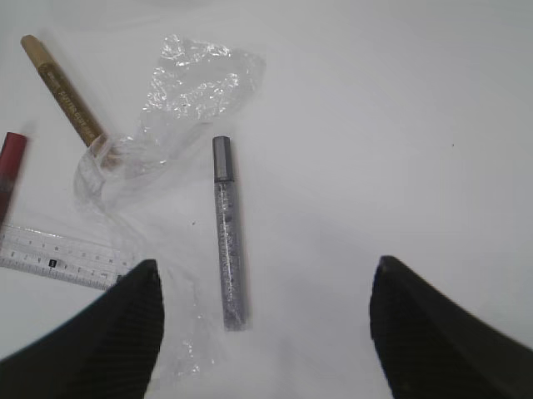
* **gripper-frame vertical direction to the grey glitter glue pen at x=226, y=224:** down
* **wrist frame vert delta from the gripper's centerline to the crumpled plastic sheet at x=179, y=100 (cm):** 0.4 up
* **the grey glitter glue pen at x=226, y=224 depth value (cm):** 27.0
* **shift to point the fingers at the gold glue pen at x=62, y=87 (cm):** 14.6 to the left; 1.2 up
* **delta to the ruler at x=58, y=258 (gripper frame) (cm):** 14.2 to the left; 9.5 down; 14.7 forward
